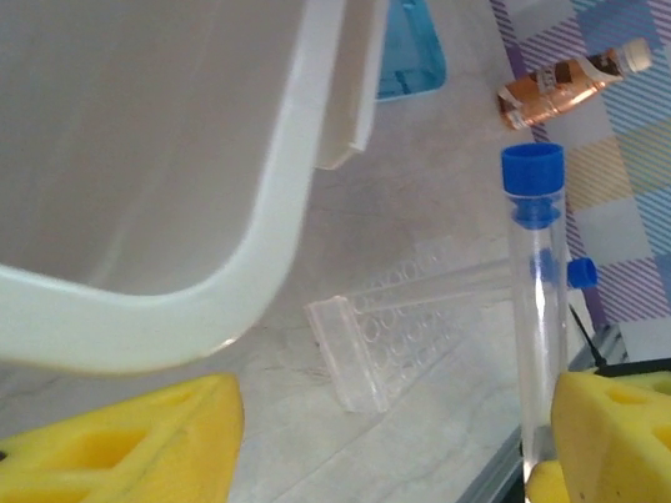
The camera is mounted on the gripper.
Input: Can I get the width of the brown bottle, in mm? Leave out the unit.
Output: 47
Input: What's the actual width across the test tube at (531,165), in mm? Leave out the unit.
Output: 14
Input: Does the test tube at (531,165) or the brown bottle sit farther from the camera?
Output: brown bottle
